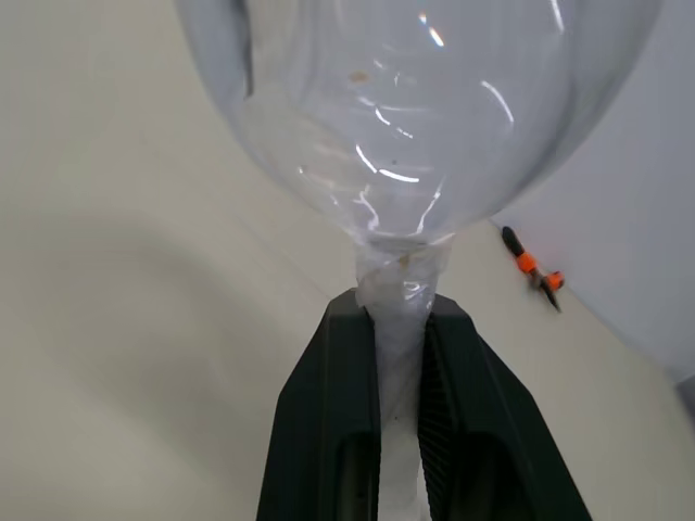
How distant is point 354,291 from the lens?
87 millimetres

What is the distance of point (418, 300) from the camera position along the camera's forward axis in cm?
7.4

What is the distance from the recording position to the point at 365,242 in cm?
7.2

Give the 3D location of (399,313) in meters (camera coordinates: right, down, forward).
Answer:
(0.009, 0.009, 0.074)

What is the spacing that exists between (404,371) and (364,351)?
0.043ft

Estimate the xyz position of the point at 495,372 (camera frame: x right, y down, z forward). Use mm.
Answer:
(24, 18, 68)

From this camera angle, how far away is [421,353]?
0.255ft

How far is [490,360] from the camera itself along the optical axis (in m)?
0.070

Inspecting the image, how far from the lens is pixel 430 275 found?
0.238 ft

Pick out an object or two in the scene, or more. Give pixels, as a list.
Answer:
- clear wine glass [418,119]

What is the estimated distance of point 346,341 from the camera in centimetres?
7.0

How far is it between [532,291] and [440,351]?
0.544 meters

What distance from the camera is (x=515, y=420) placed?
6.2 cm
